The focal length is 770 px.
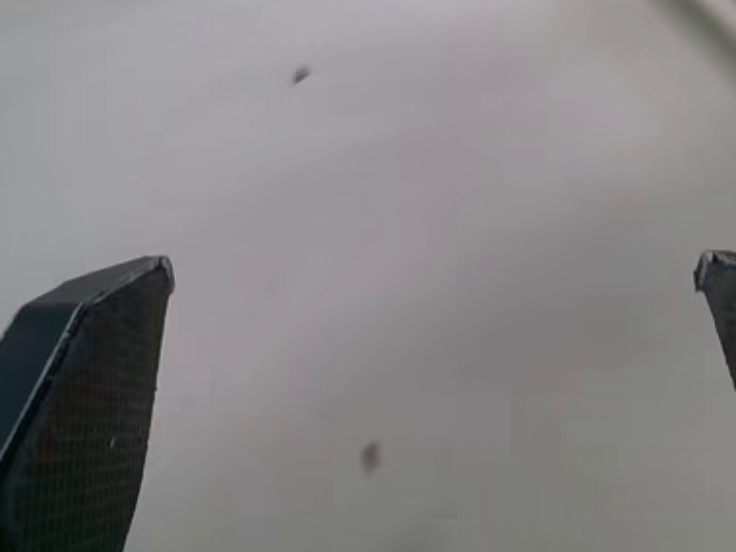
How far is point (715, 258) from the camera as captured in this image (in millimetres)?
104

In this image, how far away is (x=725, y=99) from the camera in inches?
8.93

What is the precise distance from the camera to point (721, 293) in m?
0.101

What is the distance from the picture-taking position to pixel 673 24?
0.807 ft

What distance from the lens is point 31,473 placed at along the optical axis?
0.204 ft

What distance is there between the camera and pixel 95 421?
73 mm

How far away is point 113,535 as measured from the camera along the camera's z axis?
3.03 inches

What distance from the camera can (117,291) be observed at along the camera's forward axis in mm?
82

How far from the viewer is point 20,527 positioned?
0.060m
